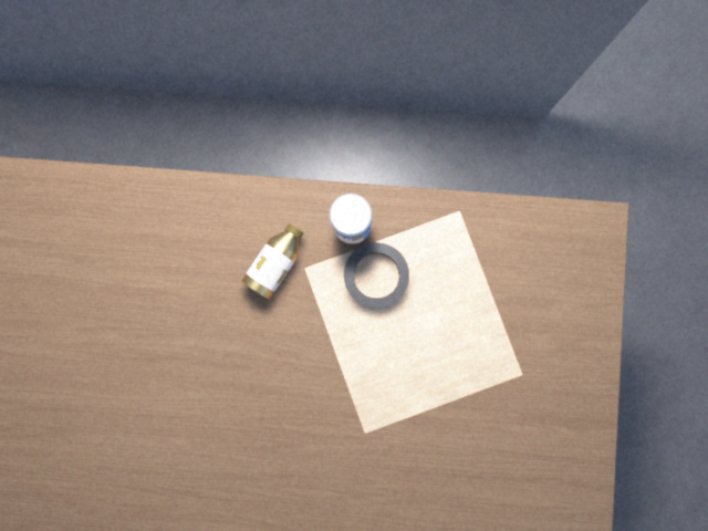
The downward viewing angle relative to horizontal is 86 deg.
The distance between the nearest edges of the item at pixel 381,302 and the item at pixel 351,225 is 9 mm.
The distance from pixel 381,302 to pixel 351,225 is 160 mm.
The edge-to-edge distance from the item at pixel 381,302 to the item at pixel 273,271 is 80 mm.
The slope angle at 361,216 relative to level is 0 deg.
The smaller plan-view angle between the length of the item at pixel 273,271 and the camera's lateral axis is 57 deg.
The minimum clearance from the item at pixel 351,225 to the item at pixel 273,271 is 49 mm.
